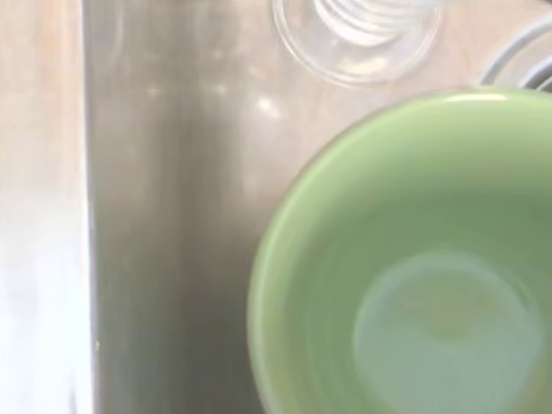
[INFO] larger camera distance the surface at [95, 34] or the surface at [549, 63]: the surface at [549, 63]
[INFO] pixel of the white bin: not in view
[INFO] pixel of the green bowl: [498, 336]
